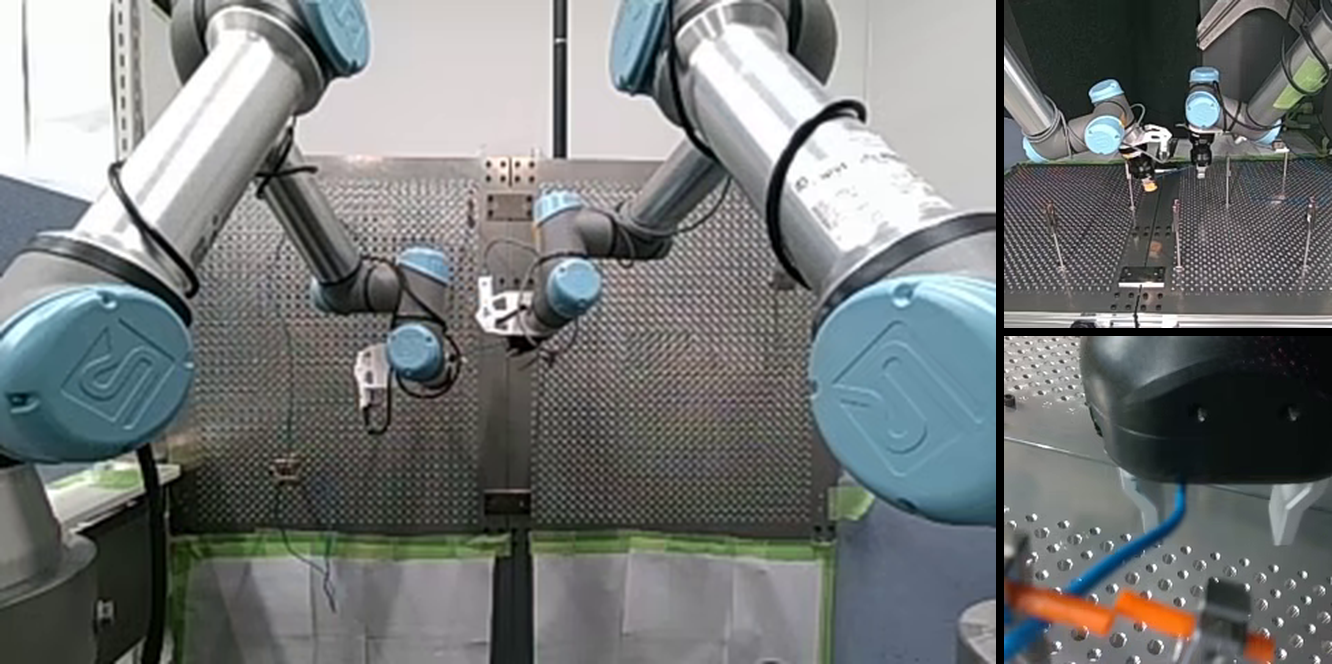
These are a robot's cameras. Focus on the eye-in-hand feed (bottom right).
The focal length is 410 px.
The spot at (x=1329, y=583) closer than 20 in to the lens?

Yes

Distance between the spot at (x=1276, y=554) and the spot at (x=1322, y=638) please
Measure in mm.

It's about 63 mm.

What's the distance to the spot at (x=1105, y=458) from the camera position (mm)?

322 mm, roughly.

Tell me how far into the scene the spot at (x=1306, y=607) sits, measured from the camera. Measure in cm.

The spot at (x=1306, y=607) sits about 25.5 cm away.

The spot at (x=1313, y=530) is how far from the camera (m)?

Close to 0.306 m.

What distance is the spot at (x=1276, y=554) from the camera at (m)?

The spot at (x=1276, y=554) sits about 0.282 m away.

